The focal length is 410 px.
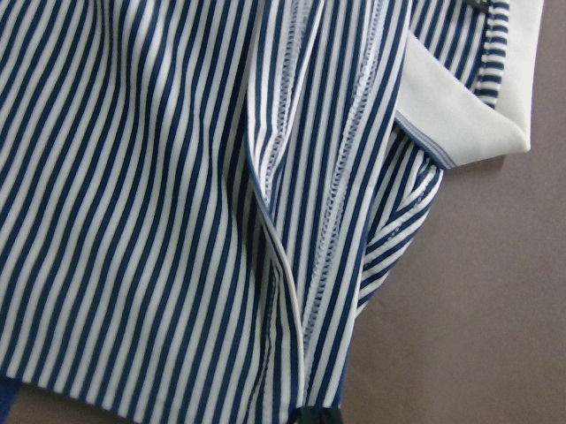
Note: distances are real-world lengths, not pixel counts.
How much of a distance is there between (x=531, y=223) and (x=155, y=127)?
0.589 feet

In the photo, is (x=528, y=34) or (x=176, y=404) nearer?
(x=176, y=404)

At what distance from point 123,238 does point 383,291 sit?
0.11m

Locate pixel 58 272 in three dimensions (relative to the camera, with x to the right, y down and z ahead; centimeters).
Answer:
(-8.9, 2.4, 16.1)

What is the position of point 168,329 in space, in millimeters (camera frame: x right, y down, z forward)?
(-46, 47, 162)

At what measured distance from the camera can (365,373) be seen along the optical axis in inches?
7.00

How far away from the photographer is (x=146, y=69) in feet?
0.56

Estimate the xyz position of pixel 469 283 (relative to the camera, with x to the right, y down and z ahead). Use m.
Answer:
(0.085, 0.034, 0.189)

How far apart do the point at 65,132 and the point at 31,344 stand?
0.281 ft

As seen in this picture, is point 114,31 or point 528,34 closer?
point 114,31

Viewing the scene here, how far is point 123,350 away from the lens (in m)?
0.16

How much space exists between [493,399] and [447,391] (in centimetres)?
2.2

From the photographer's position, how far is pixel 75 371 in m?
0.16

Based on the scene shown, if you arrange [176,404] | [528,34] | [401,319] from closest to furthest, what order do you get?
[176,404] < [401,319] < [528,34]

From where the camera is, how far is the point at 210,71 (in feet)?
0.59

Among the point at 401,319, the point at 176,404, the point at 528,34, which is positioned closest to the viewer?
the point at 176,404

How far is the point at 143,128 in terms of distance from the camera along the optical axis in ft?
0.57

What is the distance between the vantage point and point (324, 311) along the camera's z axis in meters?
0.17

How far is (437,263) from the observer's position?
0.19 m

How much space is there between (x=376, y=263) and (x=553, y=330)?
0.09 meters

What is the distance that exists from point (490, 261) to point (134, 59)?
18.3 cm

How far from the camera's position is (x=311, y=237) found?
0.559 ft

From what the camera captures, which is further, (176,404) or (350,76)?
(350,76)
